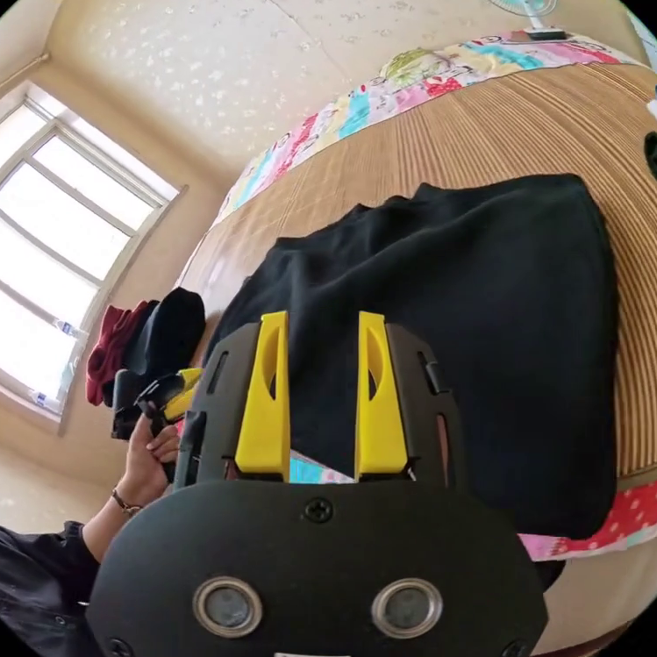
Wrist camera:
Operator: What's the front-to-back distance from the surface at (513,407) to the surface at (486,266), relative to the camera (cm)? Just the number.
Robot: 6.4
Operator: Which is closer to where the photo was taken from, the surface at (382,212) or the surface at (284,135)?
Robot: surface at (382,212)
Operator: Length of the straight line joining the surface at (171,177) and the surface at (513,407) (cm)? Just the number.
Robot: 251.4
Operator: What's the camera depth reading for the surface at (431,446) (cm)? Just the number.
Robot: 6.5
Operator: The surface at (486,266) from the surface at (382,212), distance (cm)? Just the number.
Robot: 20.5
Operator: How far is the surface at (174,119) from where the picture was taken (cm)? Just the number.
Robot: 132.8
Operator: Along the viewing direction, how far away is the surface at (171,177) (cm)? Just the number.
Robot: 162.7
Operator: What's the length of the vector from the surface at (431,446) to the surface at (174,119) (cm)? Just the number.
Robot: 252.0
